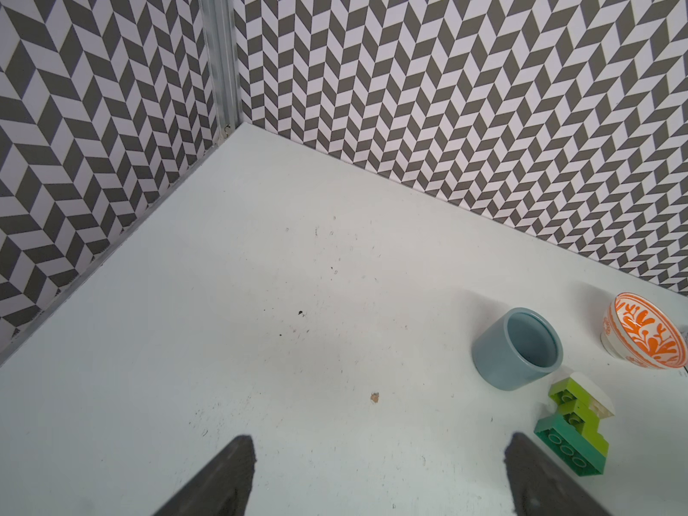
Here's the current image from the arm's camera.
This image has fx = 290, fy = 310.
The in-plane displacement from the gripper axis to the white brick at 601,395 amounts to 0.302 m to the right and 0.204 m down.
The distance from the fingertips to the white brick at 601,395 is 0.418 m.
